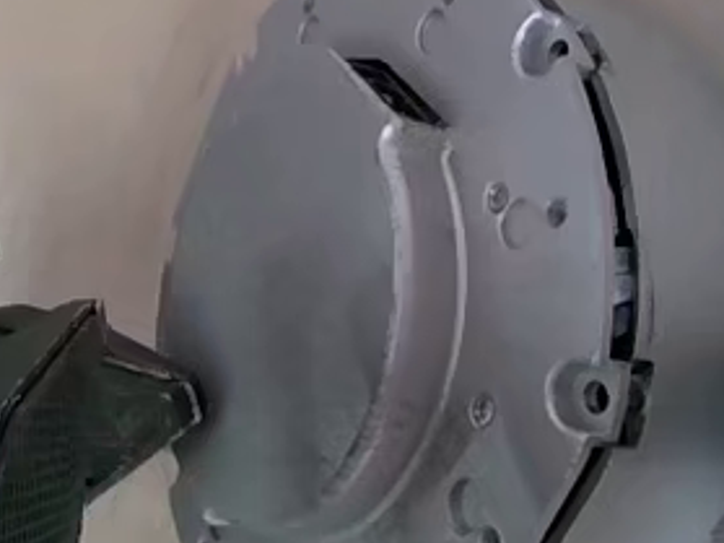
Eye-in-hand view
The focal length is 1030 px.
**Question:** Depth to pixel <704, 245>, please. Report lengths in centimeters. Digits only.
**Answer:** 9.2

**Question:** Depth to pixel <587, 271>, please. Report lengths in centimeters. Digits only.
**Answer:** 8.7

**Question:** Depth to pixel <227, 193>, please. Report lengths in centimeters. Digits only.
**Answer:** 14.0

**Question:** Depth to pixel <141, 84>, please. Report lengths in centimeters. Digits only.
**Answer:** 23.0

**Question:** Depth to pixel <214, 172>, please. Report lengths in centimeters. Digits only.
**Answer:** 14.6

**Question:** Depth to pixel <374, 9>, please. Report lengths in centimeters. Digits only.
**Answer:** 11.7

